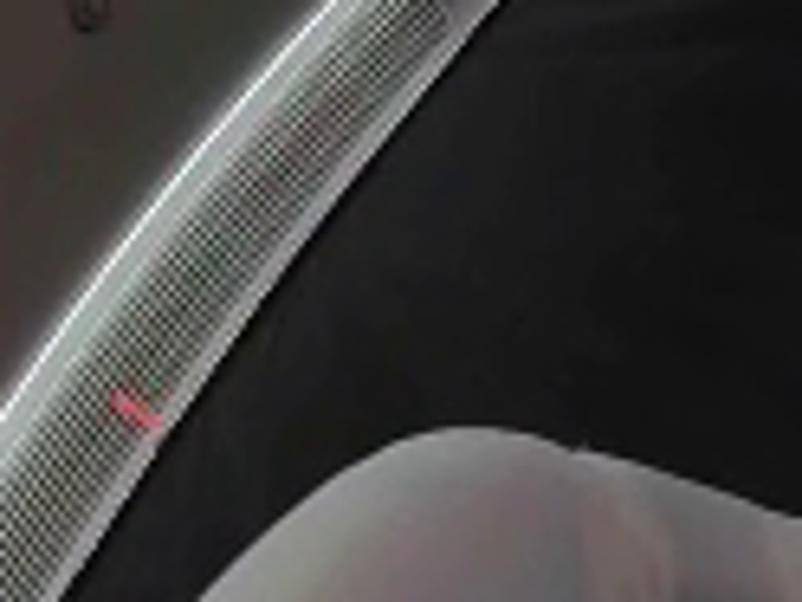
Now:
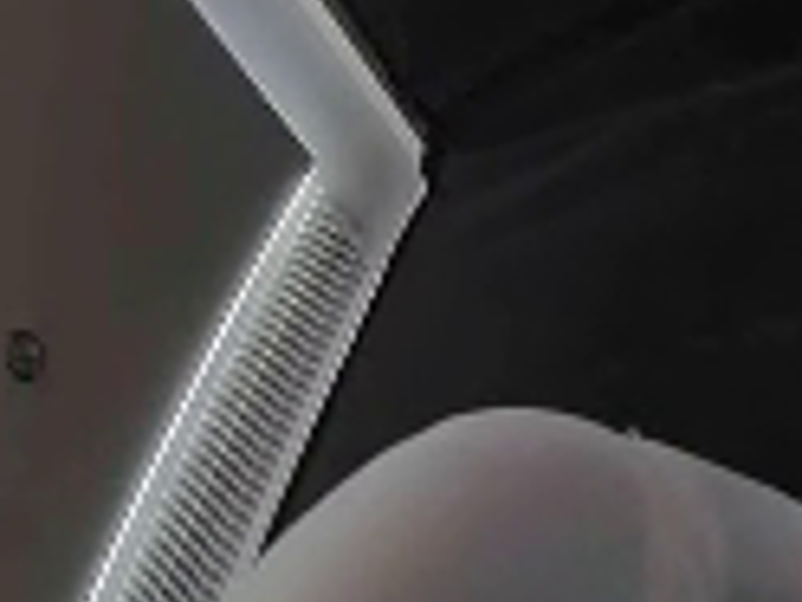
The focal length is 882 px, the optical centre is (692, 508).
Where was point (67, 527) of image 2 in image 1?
[95, 191]
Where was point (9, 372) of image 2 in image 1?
[69, 19]
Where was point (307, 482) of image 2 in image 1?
[342, 232]
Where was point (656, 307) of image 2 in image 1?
[724, 179]
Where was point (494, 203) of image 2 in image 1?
[585, 17]
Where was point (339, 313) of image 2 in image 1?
[409, 68]
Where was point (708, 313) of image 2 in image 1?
[773, 205]
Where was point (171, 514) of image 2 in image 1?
[199, 210]
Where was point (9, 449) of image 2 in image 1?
[53, 97]
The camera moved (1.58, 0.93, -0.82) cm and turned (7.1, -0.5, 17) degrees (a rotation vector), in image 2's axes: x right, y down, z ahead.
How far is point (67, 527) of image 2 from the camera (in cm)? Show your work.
In image 1: (95, 191)
Lens distortion: too large to triangulate
Depth by eye ~ 107.0 cm
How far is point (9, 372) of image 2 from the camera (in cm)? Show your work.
In image 1: (69, 19)
Lens distortion: too large to triangulate
Depth by eye ~ 100.5 cm
